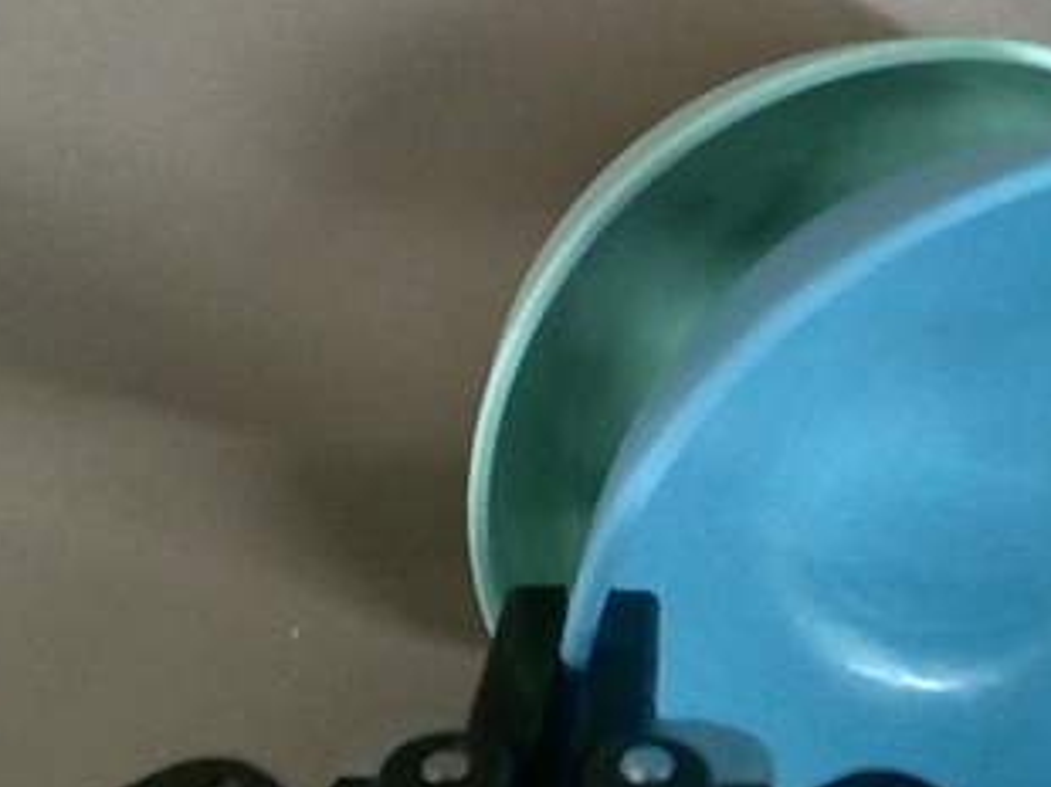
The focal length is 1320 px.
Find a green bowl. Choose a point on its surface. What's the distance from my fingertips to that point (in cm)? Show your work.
Where the fingertips would meet: pixel (579, 715), depth ≈ 16.4 cm
Green bowl: pixel (761, 154), depth ≈ 21.1 cm
Forward = object depth - fingertip depth = 21.1 - 16.4 = 4.7 cm
Right of the fingertips ≈ 2.6 cm
Down from the fingertips ≈ -7.2 cm
Straight-line distance = √(forward² + right² + down²) = √(4.7² + 2.6² + (-7.2)²) = 9.0 cm
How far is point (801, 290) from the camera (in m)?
0.130
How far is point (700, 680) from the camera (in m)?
0.184
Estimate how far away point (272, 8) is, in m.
0.206
